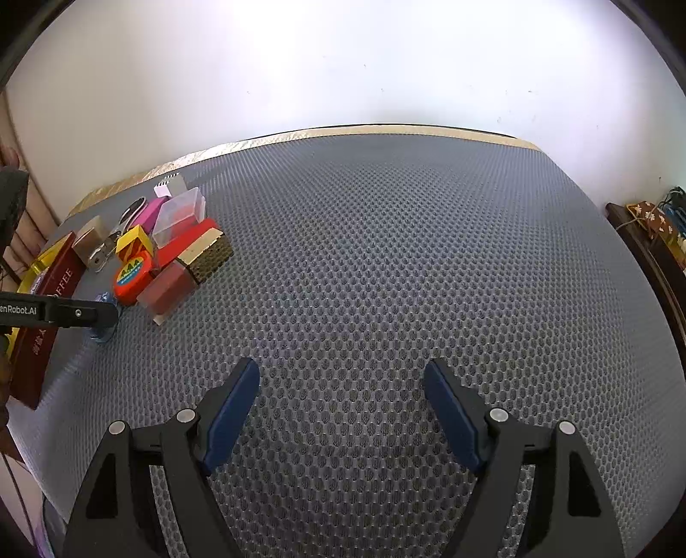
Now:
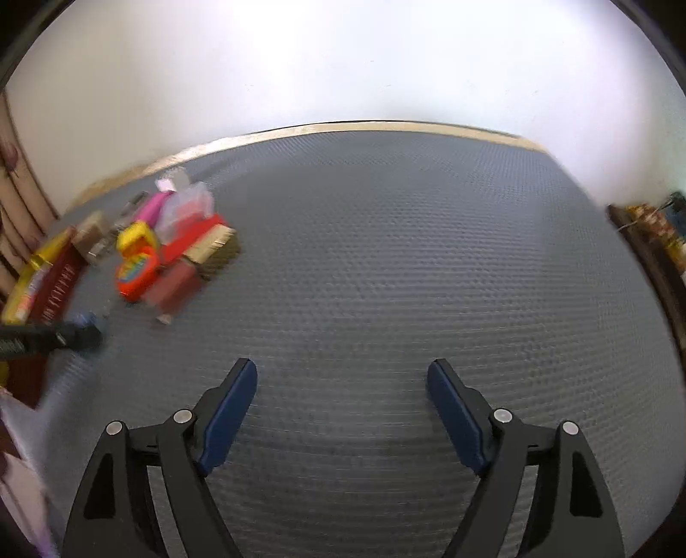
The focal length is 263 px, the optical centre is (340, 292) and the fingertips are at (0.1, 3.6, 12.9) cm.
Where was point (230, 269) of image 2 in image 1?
[222, 272]
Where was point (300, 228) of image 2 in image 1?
[291, 231]
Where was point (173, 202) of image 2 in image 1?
[170, 207]
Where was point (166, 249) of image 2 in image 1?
[161, 253]
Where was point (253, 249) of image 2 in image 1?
[245, 252]
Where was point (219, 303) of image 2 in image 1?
[211, 305]
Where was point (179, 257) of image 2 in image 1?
[173, 261]
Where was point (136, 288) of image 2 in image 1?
[131, 291]
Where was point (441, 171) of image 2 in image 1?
[433, 172]
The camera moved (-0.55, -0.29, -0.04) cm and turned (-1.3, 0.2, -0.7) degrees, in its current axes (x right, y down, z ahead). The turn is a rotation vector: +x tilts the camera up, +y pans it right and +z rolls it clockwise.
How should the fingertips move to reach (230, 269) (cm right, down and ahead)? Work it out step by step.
In image 1: (222, 272)
Lens distortion: small
Without the rotation = (222, 272) rotated by (1.3, -0.2, 0.7) degrees = (221, 264)
Shift in x = 221 - 230 = -9 px, too small to triangulate
Depth ≈ 17.3 cm
Right of the camera ≈ -7.7 cm
Down from the camera ≈ -1.6 cm
From the fingertips = (right, down, depth) - fingertips = (-7.7, -1.6, 17.3) - (0.1, 3.6, 12.9) = (-7.8, -5.2, 4.4) cm
Between the fingers? no
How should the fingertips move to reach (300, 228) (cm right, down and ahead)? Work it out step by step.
In image 1: (291, 231)
Lens distortion: small
Without the rotation = (291, 231) rotated by (1.3, -0.2, 0.7) degrees = (291, 224)
Shift in x = 291 - 300 = -9 px, too small to triangulate
Depth ≈ 19.2 cm
Right of the camera = (x - centre x) * depth / focal length = (300 - 340) * 19.2 / 263 = -2.9 cm
Down from the camera = (y - centre y) * depth / focal length = (228 - 292) * 19.2 / 263 = -4.7 cm
From the fingertips = (right, down, depth) - fingertips = (-2.9, -4.7, 19.2) - (0.1, 3.6, 12.9) = (-3.0, -8.3, 6.3) cm
Between the fingers? no
